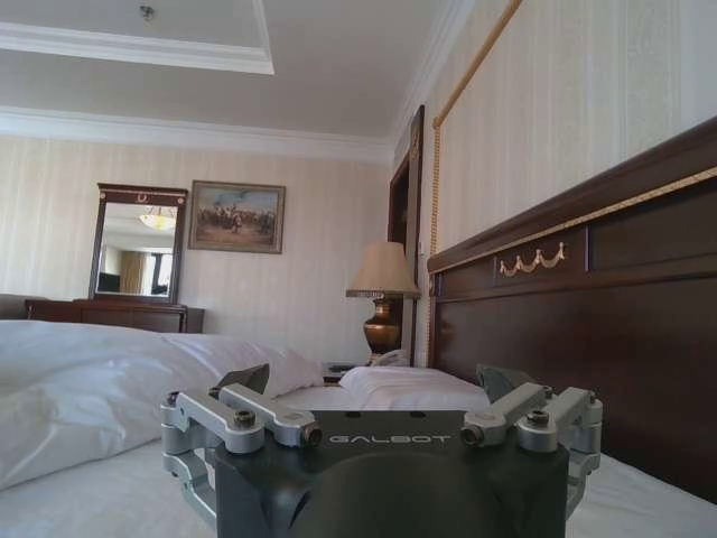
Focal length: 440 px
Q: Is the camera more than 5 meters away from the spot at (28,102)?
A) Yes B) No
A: B
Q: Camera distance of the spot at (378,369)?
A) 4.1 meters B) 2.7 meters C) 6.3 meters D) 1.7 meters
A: D
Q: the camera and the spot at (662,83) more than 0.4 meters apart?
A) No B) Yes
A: B
